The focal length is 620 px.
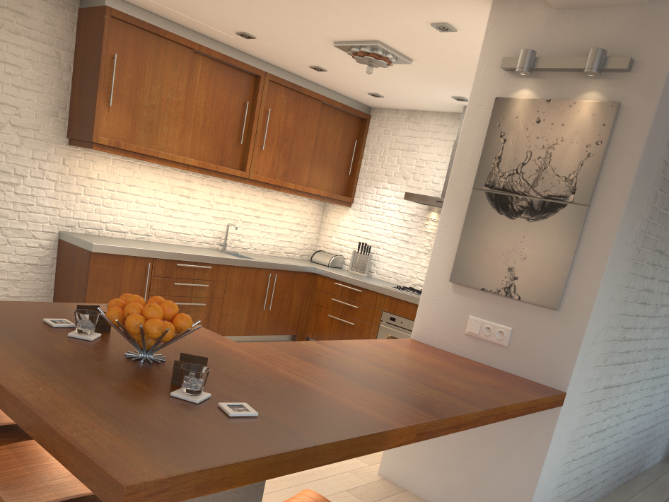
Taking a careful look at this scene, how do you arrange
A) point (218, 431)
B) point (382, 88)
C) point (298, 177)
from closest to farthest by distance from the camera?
point (218, 431) < point (382, 88) < point (298, 177)

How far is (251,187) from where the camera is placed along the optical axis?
713 centimetres

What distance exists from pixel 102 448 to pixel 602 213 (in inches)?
103

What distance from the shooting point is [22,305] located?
2.62 meters

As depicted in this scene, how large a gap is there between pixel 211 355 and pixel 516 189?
1887 millimetres

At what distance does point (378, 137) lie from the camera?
7585 mm

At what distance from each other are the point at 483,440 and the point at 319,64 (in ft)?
13.0

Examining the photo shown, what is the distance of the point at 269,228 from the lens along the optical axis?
24.4ft

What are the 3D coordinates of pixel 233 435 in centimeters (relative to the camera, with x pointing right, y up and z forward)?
(-28, -50, 164)

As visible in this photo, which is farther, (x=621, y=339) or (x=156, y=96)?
(x=156, y=96)

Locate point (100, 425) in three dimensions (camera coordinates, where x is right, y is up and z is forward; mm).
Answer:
(-602, -442, 1518)

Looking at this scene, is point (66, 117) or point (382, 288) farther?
point (382, 288)

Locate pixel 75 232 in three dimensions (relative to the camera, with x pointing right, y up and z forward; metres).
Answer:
(-2.34, 0.16, 5.68)

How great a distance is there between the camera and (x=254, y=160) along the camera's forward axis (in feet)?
21.4

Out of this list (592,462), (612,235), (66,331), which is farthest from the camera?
(592,462)

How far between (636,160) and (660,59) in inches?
17.4

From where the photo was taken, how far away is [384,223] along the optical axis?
24.3 ft

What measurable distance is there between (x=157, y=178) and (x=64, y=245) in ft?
3.84

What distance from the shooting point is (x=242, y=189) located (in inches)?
278

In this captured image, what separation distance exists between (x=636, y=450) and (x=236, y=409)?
393cm

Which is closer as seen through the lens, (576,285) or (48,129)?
(576,285)

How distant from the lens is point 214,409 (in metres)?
1.81

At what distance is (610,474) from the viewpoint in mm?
4195
